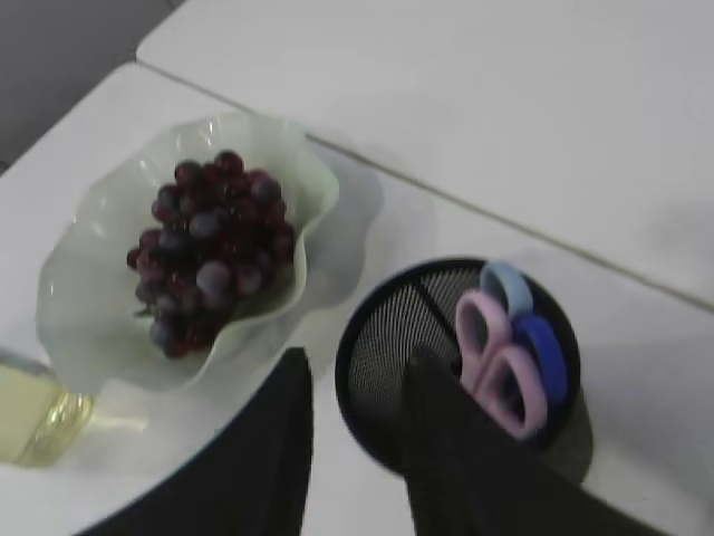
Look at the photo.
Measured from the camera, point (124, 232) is 420 mm away.
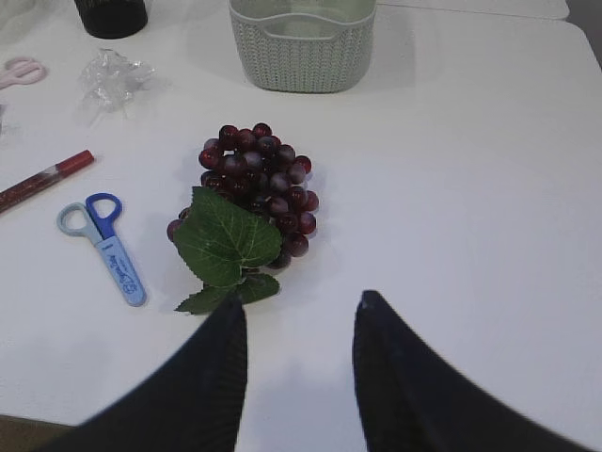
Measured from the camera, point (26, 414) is 310 mm away.
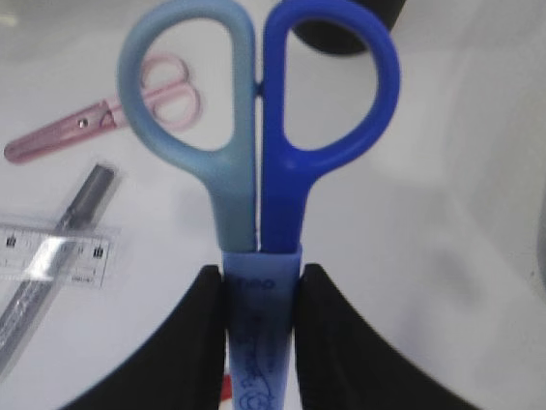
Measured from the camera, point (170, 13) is 85 mm away.
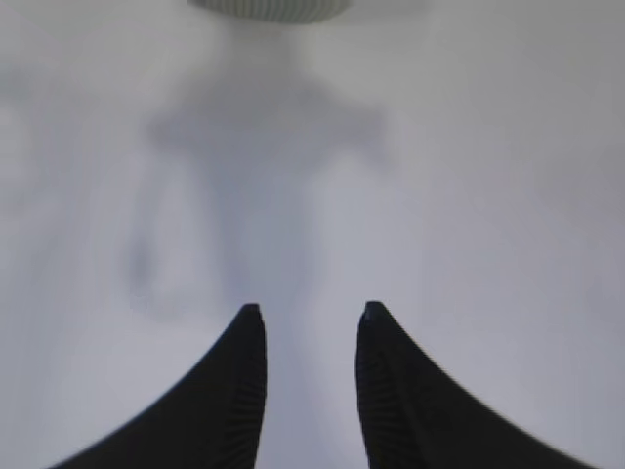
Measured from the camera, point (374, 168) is 366 mm away.
